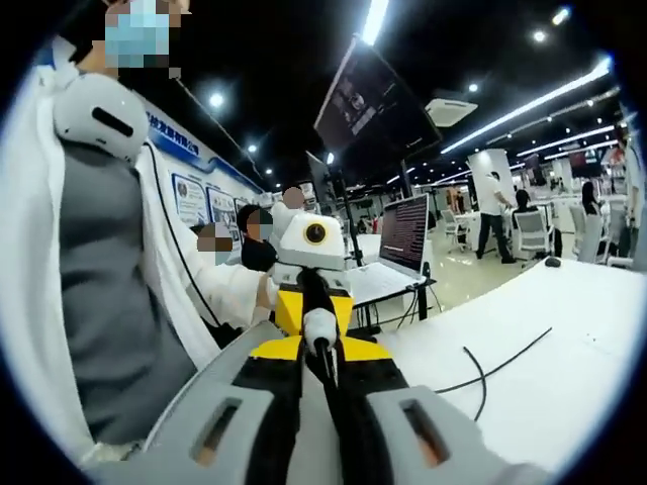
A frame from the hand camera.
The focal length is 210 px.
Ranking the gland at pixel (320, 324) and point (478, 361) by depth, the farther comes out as point (478, 361).
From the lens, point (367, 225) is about 4.86 meters away.
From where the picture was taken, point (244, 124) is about 2.83 meters away.
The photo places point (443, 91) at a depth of 2.06 meters.
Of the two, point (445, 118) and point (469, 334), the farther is point (445, 118).
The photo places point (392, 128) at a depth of 0.50 meters.
